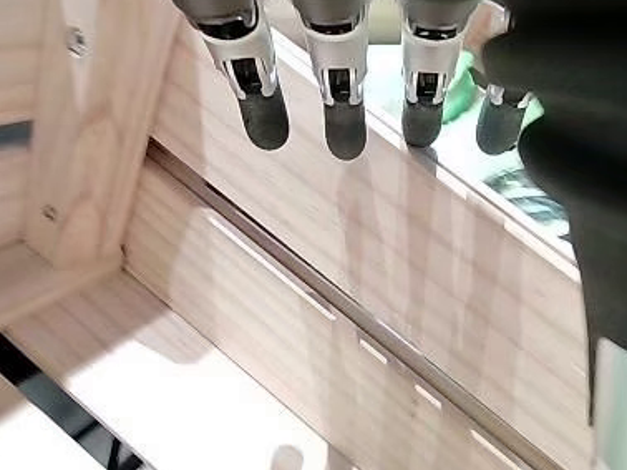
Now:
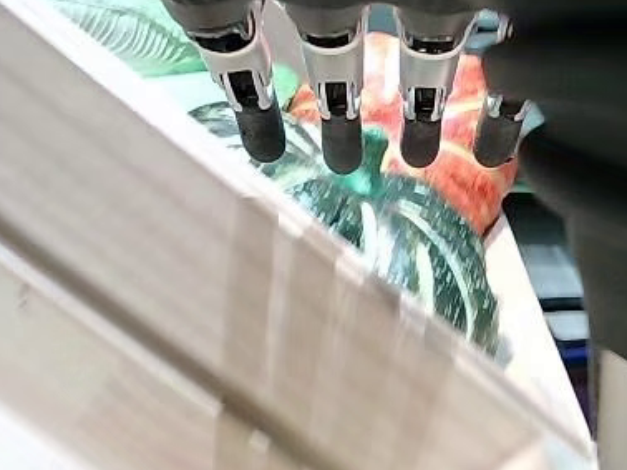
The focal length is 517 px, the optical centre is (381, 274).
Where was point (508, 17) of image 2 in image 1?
on the gripper
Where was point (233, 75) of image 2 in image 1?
on the gripper
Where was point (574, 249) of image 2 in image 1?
on the gripper
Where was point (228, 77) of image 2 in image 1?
on the gripper
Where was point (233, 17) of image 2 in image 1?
on the gripper
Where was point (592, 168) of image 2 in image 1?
on the gripper
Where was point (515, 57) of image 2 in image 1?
on the gripper
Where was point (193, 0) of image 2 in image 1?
on the gripper
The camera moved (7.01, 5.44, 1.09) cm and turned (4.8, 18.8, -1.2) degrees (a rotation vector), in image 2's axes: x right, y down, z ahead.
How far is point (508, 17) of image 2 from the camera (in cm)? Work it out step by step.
In image 1: it moves with the camera, so can't triangulate
Estimated depth: about 5.9 cm
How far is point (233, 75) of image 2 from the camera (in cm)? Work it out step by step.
In image 1: it moves with the camera, so can't triangulate
Estimated depth: about 13.2 cm
